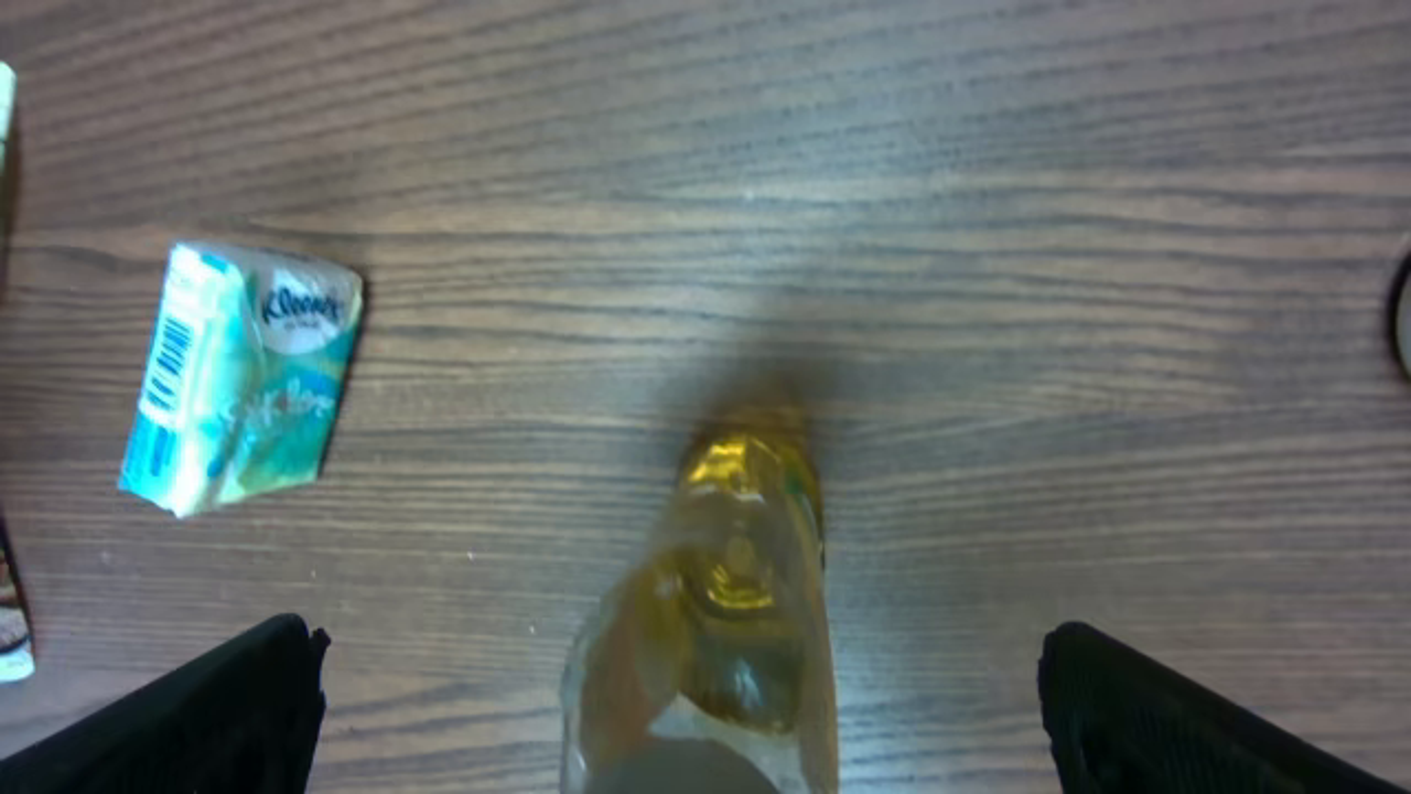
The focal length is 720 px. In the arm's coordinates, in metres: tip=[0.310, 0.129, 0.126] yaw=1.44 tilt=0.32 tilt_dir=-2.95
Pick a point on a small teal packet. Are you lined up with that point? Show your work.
Small teal packet: at (261, 307)
Where the gripper would land: (744, 453)
Gap right in the picture ≈ -0.132 m
Gap up in the picture ≈ 0.044 m
Picture right, in the arm's axes = (cos(yaw), sin(yaw)) = (cos(1.44), sin(1.44)) = (0.130, 0.991)
Picture up, in the arm's axes = (-sin(yaw), cos(yaw)) = (-0.991, 0.130)
Move = gap right × picture right + gap up × picture up = -0.132 × (0.130, 0.991) + 0.044 × (-0.991, 0.130) = (-0.061, -0.125) m
Goal = tip + move = (0.310, 0.129) + (-0.061, -0.125) = (0.249, 0.004) m
Length of the move = √((-0.061)² + (-0.125)²) = 0.139 m
Lined up (within 0.02 m)? 0.139 ≥ 0.02, so no
